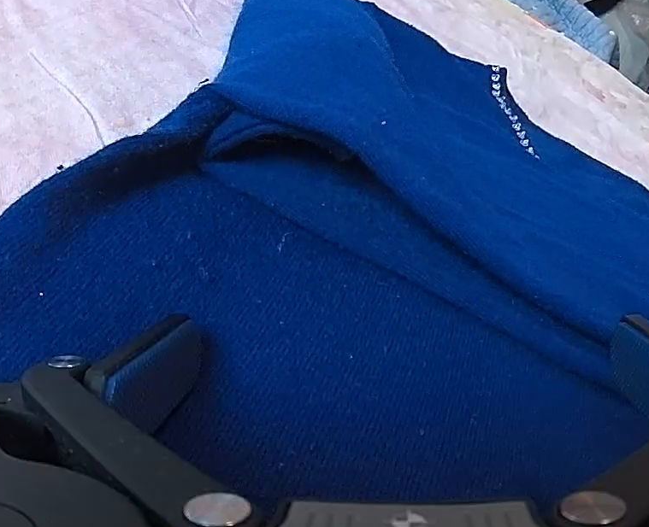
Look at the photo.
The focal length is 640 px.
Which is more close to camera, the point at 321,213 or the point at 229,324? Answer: the point at 229,324
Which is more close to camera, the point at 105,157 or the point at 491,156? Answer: the point at 105,157
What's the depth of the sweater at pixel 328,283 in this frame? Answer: 177mm
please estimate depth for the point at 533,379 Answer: 178mm
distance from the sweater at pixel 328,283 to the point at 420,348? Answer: 31mm
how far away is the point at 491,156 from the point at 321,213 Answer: 128mm
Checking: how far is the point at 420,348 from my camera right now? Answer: 169mm
